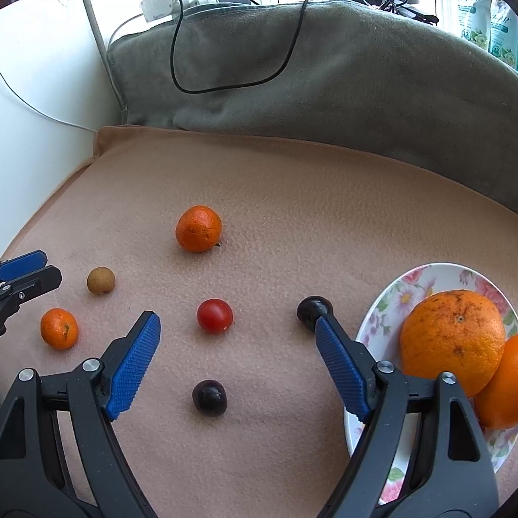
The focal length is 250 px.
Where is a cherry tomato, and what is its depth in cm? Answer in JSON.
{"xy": [215, 315], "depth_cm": 15.9}
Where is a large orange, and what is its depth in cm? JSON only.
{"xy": [438, 326], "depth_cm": 9.3}
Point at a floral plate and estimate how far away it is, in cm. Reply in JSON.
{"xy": [383, 320], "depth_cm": 12.8}
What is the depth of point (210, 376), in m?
0.15
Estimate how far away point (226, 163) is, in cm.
29.0
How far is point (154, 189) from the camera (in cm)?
28.6
